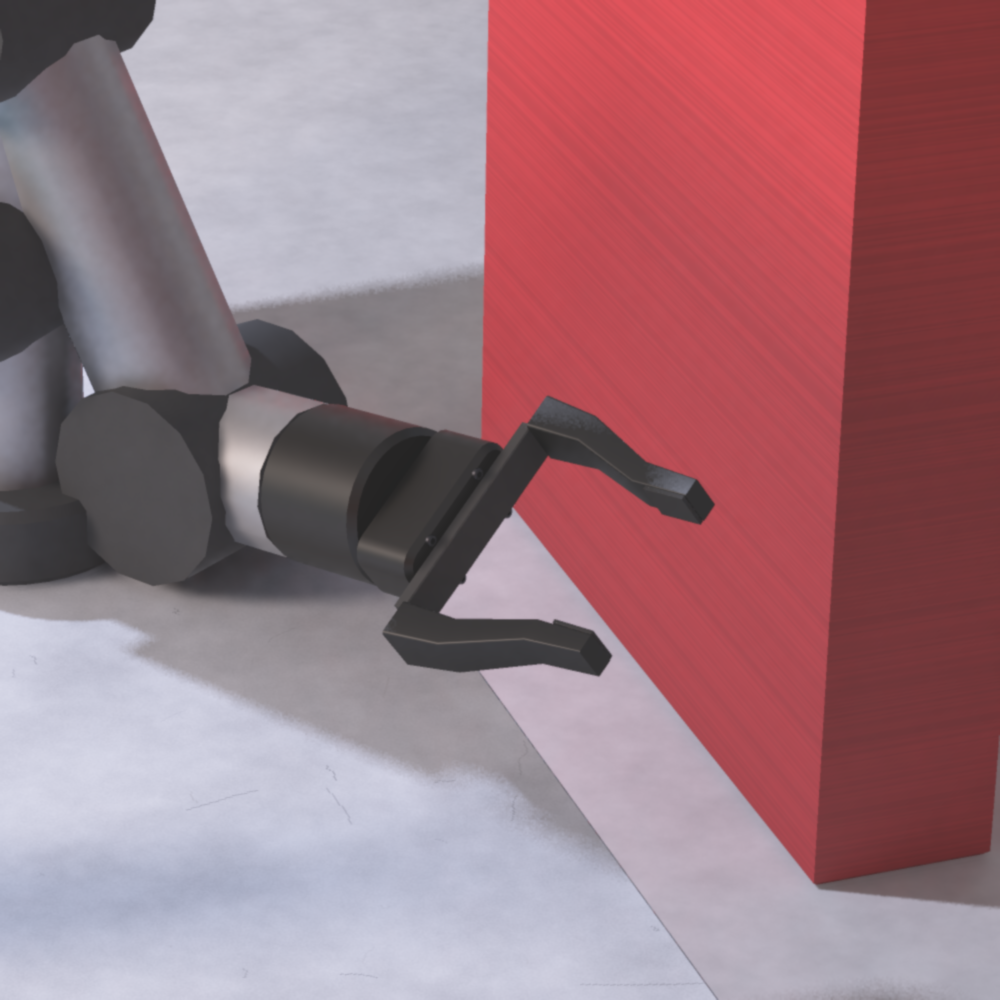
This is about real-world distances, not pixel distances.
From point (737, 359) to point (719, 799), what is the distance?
32.5 centimetres

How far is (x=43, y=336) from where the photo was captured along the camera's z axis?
174.7 cm

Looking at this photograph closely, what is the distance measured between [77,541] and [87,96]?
0.646 ft

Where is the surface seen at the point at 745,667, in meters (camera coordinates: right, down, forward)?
(0.170, 0.116, 2.910)

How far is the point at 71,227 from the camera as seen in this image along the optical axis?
170.5 centimetres

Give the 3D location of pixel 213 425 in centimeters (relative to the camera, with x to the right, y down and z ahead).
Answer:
(-11.8, -3.1, 172.6)

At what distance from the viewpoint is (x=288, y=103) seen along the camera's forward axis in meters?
4.125

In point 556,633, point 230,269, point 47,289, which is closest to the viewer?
point 556,633

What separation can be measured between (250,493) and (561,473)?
1.517 m

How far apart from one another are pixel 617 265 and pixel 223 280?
0.777 metres

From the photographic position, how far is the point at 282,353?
1.772m

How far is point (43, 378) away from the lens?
1.755 m

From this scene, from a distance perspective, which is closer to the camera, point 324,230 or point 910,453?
point 910,453

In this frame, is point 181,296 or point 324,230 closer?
point 181,296

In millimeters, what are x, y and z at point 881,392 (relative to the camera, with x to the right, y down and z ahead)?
(245, -69, 2690)

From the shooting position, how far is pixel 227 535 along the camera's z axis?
1.737 m

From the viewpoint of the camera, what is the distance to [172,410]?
67.76 inches

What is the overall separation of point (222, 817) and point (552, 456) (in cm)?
20.4

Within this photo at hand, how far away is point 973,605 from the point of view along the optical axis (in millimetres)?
2790

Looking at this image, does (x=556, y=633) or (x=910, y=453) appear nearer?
(x=556, y=633)

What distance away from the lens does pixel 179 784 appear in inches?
64.03

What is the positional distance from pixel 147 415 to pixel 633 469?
8.59 inches

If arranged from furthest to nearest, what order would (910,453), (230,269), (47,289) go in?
(230,269) > (910,453) > (47,289)
